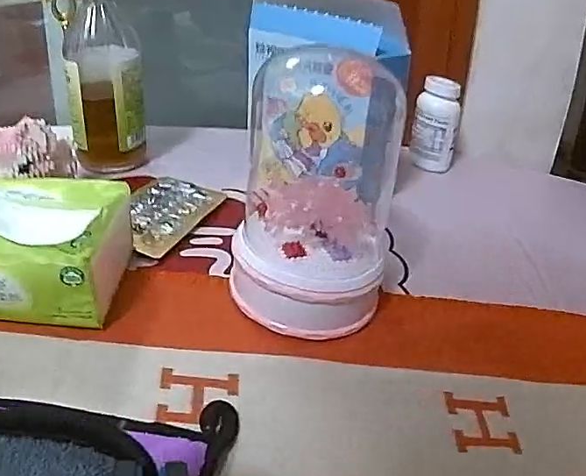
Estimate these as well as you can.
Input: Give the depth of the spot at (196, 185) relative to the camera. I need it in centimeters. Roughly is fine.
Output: The spot at (196, 185) sits about 51 cm away.
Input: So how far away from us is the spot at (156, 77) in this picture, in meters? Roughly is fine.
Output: The spot at (156, 77) sits about 0.65 m away.
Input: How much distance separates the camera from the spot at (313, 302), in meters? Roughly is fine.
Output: Its depth is about 0.33 m.
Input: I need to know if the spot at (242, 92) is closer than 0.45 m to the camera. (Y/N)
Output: N
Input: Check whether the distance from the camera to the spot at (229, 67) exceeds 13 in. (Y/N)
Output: Y
